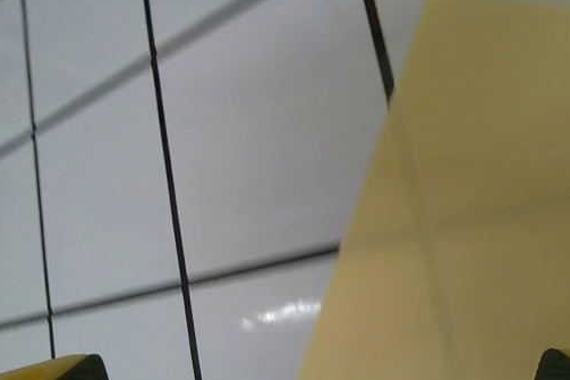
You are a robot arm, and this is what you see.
Question: Would the gripper still be short of the paper near (516,273) after advancing 2 in in the direction it points?
Answer: no

Question: What's the sideways correction so the jaws line up with the paper near (516,273)? Reply in plain English.
Answer: With respect to the gripper tips, the lateral displacement of the paper near (516,273) is 2.1 in right.

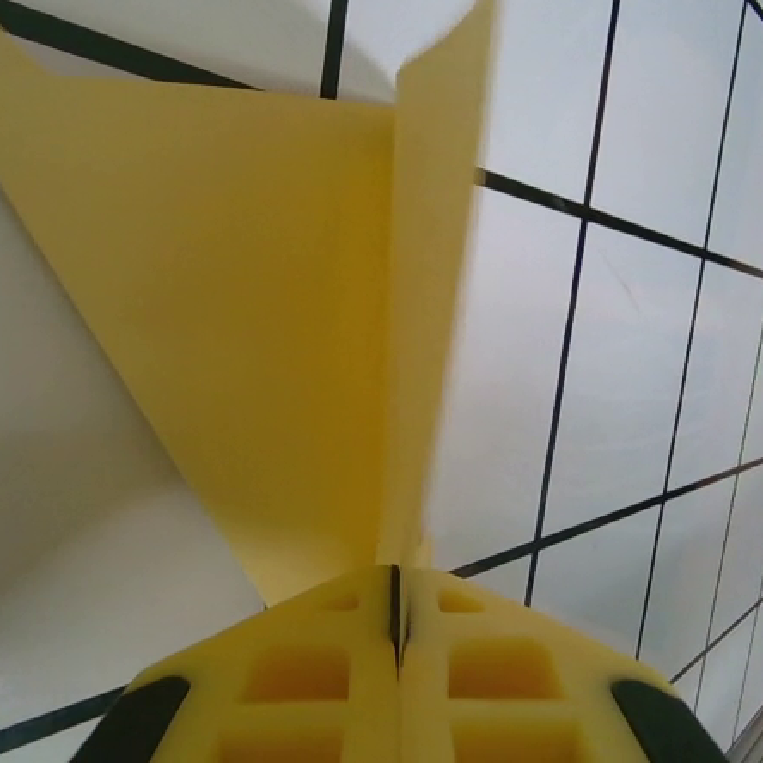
Question: Would the gripper still be short of the folded yellow paper near (239,282) after advancing 0.9 in in the direction it points?
Answer: yes

Question: What's the sideways correction so the jaws line up with the folded yellow paper near (239,282)? Reply in plain English.
Answer: With respect to the gripper tips, the lateral displacement of the folded yellow paper near (239,282) is 1.1 in left.

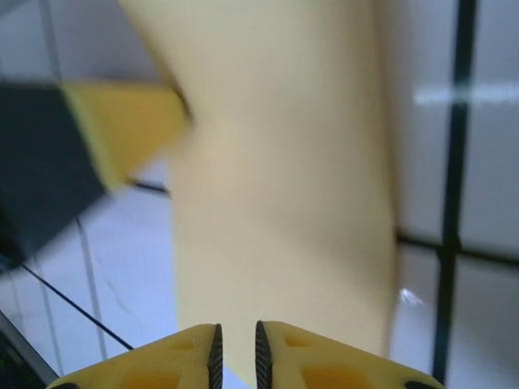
Question: Would the gripper still be short of the paper near (281,183) after advancing 0.65 in in the direction it points?
Answer: yes

Question: What's the sideways correction so the jaws line up with the paper near (281,183)? Reply in plain English.
Answer: With respect to the gripper tips, the lateral displacement of the paper near (281,183) is 0.5 in right.

